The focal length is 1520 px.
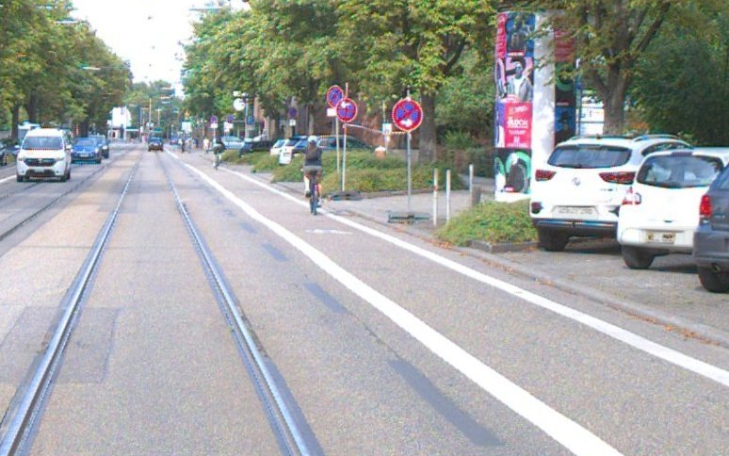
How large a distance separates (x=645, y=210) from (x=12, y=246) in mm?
8602

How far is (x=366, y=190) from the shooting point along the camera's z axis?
4273 cm

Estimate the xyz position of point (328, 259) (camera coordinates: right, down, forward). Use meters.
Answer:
(-0.48, 0.40, 20.02)

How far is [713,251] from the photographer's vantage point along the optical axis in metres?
16.3

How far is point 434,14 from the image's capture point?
1656 inches

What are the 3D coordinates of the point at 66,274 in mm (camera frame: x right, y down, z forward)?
(-3347, 509, 16918)

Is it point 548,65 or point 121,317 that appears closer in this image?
point 121,317

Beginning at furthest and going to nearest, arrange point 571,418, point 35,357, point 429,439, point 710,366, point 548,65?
point 548,65
point 710,366
point 35,357
point 571,418
point 429,439

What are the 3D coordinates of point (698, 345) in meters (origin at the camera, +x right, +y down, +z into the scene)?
(2.62, 0.88, 12.60)

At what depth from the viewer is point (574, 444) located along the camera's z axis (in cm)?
801

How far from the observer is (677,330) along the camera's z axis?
1367cm

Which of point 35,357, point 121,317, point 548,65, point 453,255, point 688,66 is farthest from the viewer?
point 688,66

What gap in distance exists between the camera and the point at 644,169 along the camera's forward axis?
19700mm

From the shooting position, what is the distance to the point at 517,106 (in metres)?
29.9

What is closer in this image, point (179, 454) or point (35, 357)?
point (179, 454)

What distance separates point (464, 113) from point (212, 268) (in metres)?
45.3

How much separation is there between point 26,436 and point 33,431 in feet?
1.02

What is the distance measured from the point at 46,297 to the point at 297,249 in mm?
7625

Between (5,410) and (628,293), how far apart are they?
9.13 meters

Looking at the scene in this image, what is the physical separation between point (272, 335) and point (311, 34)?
5956 centimetres

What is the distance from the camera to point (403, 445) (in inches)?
308

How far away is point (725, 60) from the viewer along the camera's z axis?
33.7 metres

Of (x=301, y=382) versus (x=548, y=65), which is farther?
(x=548, y=65)
